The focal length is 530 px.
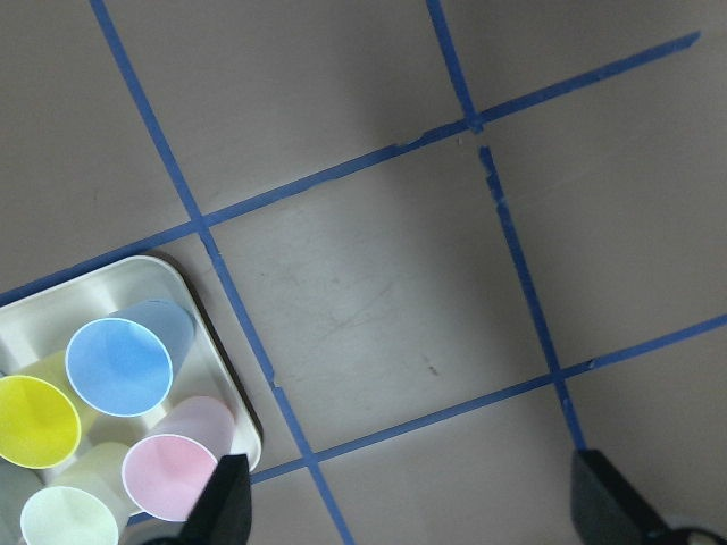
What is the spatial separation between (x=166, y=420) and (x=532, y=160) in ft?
1.20

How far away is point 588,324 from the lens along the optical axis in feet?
1.53

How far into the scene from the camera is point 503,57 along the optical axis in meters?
0.41

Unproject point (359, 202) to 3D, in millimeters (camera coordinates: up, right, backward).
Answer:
(60, -6, -439)

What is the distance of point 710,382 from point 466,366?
8.88 inches

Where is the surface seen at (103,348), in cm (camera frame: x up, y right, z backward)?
(-5.5, -19.6, -39.2)

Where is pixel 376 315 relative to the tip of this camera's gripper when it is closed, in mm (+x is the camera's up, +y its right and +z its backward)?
(22, -4, -304)

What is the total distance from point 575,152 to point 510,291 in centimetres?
12.6

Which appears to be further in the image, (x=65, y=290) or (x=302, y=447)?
(x=302, y=447)

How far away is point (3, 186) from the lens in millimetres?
435

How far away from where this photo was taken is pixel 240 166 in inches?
16.99

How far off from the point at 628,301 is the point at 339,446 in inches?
11.53

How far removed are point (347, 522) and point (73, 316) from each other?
0.32 meters

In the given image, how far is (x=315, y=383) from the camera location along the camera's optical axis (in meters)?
0.48

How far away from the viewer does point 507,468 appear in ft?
1.65

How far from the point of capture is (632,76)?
415 mm

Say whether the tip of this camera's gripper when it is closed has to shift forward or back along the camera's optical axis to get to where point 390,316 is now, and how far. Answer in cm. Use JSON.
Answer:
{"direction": "forward", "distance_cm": 30.4}

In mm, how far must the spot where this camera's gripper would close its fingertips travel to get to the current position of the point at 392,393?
327

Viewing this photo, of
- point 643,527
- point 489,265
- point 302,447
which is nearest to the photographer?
point 643,527

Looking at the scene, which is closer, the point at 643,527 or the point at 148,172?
the point at 643,527

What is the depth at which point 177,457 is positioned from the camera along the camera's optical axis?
424 millimetres

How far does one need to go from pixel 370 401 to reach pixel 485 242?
17.8 cm

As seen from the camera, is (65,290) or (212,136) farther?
(65,290)

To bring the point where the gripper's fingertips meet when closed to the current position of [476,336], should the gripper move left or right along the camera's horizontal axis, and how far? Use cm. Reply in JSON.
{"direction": "right", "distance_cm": 8.5}

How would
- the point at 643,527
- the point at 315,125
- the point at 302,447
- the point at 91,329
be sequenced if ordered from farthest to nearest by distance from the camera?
the point at 302,447 > the point at 315,125 > the point at 91,329 > the point at 643,527

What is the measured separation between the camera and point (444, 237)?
17.59 inches

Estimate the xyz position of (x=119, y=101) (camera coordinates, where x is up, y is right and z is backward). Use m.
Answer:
(0.138, -0.196, -0.419)
